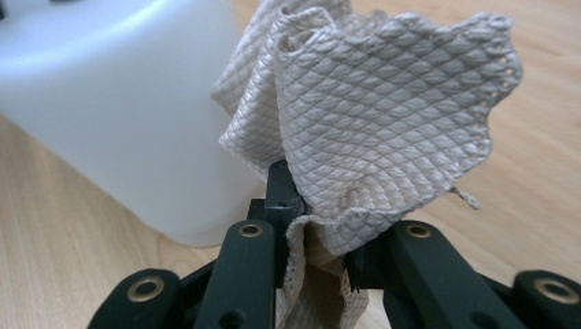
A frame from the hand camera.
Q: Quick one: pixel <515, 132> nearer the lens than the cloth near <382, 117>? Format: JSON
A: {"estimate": false}
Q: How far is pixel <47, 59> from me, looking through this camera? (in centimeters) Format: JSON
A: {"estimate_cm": 6.7}
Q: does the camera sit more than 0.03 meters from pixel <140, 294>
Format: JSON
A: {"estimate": true}
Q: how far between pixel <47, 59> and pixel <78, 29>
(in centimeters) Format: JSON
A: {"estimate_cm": 1.1}
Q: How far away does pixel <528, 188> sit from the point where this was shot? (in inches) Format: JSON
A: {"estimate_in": 6.2}
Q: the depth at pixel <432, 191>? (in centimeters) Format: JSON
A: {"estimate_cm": 6.4}
